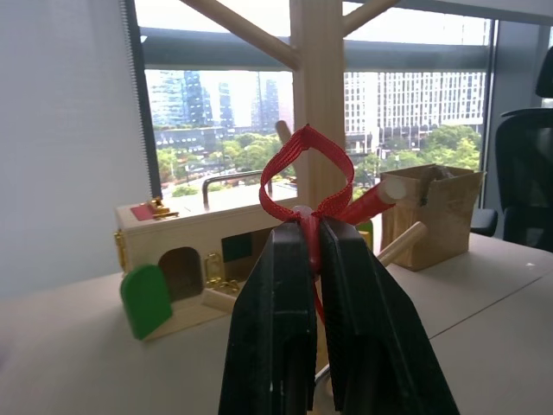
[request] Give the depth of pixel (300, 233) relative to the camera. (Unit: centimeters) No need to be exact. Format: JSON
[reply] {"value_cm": 8}
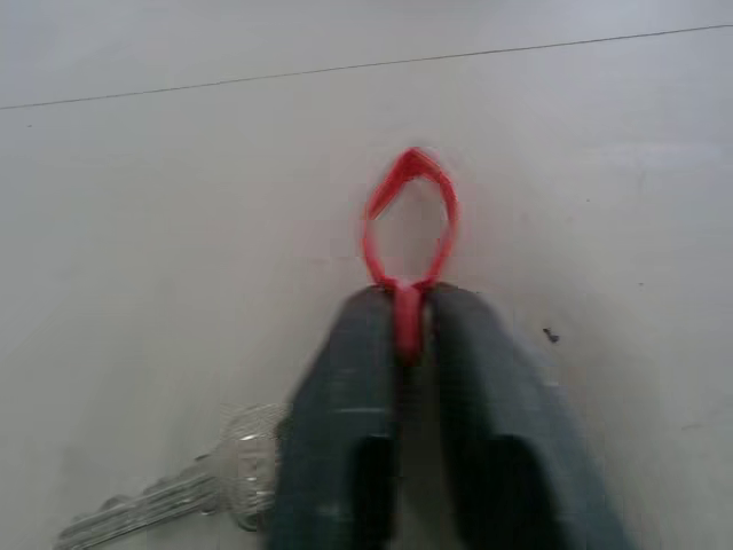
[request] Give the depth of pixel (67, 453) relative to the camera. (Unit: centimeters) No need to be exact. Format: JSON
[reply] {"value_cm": 9}
